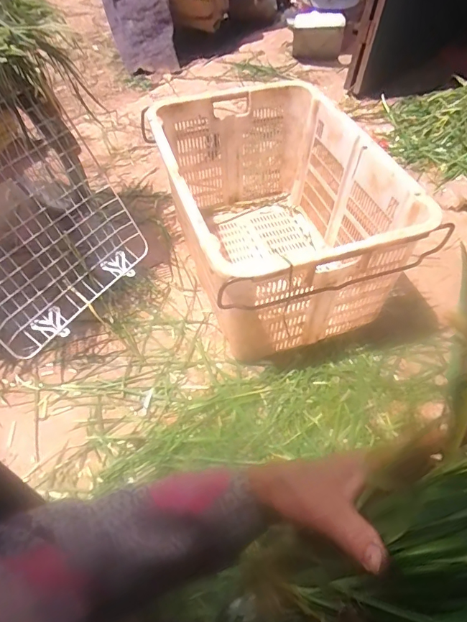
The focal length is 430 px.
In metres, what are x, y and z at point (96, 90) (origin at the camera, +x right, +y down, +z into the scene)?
(-0.721, -1.161, 2.241)

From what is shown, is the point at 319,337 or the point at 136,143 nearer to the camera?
the point at 319,337

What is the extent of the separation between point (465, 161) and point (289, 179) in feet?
2.464

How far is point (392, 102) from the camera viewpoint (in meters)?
1.968

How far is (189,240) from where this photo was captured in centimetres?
137.6

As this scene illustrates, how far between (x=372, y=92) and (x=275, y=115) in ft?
3.259

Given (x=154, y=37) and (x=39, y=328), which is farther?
(x=154, y=37)

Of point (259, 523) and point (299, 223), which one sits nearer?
point (259, 523)

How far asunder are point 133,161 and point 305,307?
1.077m

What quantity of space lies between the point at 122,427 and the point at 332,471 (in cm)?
73.4

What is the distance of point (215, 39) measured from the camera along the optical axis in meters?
2.423

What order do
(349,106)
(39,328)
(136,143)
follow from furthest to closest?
1. (349,106)
2. (136,143)
3. (39,328)

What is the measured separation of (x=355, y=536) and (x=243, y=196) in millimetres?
1359

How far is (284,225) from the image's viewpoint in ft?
4.661

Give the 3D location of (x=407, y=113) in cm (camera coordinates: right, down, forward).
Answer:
(77.5, -87.7, 189.1)

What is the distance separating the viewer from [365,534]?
0.260 m

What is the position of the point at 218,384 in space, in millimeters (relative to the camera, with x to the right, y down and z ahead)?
(-36, 179, 1032)

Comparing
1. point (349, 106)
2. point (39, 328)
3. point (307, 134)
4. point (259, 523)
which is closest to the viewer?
point (259, 523)

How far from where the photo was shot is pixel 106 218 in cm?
108.4

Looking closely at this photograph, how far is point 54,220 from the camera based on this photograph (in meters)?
1.005

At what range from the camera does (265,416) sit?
97.9 cm

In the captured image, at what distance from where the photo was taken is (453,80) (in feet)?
6.782

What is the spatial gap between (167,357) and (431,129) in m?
1.475
